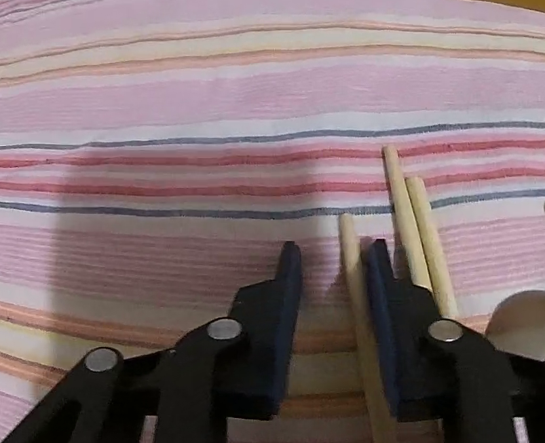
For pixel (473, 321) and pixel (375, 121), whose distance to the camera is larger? pixel (375, 121)
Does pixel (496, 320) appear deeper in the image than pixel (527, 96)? no
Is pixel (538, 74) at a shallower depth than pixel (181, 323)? no
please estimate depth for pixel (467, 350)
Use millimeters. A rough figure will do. approximately 71 millimetres
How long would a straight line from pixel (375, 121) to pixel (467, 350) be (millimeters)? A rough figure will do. approximately 97 millimetres
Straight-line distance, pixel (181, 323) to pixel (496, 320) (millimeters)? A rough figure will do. approximately 96 millimetres
